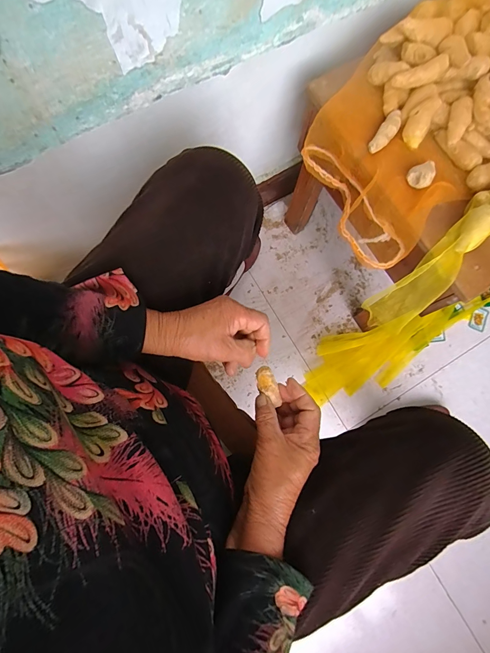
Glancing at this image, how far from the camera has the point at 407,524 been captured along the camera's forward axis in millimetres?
314

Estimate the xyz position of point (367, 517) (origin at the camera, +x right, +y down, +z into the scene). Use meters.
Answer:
(0.119, 0.185, 0.318)

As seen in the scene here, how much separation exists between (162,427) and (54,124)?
0.416m

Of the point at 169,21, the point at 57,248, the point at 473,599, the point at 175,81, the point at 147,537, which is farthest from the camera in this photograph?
the point at 473,599

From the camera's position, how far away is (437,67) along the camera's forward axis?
1.481ft

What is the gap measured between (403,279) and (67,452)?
46.4 cm

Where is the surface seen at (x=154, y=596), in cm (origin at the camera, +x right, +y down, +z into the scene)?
(-4.7, 14.1, 17.1)

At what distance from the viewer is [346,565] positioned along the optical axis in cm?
30.9

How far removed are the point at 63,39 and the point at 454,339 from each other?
94.7 centimetres

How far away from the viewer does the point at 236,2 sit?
1.346 feet

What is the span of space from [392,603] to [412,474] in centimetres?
65.1

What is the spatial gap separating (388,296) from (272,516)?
34.7 cm

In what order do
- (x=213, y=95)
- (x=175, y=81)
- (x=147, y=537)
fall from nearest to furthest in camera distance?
(x=147, y=537) → (x=175, y=81) → (x=213, y=95)

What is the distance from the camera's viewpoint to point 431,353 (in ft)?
2.741

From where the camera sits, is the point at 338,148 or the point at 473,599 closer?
the point at 338,148

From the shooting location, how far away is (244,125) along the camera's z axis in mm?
605

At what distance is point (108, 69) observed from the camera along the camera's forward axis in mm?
399

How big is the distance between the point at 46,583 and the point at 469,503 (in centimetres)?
35.5

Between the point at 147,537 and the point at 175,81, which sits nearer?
the point at 147,537

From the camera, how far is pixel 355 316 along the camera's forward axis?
2.713 feet

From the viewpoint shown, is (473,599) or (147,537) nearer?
(147,537)

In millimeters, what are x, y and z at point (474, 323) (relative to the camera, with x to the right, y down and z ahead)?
(594, -8, 850)

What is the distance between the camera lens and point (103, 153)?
19.61 inches
